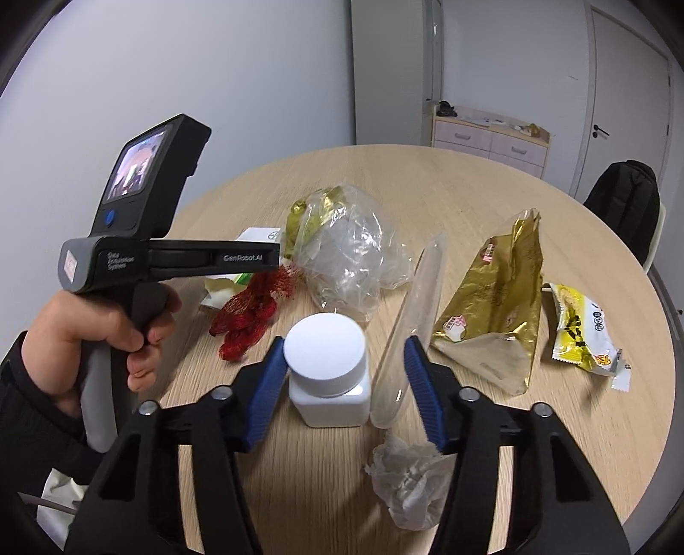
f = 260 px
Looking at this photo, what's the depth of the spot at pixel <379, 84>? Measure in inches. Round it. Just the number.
43
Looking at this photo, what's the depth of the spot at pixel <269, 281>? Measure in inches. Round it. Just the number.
7
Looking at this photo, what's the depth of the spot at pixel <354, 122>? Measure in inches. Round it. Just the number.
55
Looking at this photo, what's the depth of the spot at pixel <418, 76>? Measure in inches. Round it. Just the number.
38
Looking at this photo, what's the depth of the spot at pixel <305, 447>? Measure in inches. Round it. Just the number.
5
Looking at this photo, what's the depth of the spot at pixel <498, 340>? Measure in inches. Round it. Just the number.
5
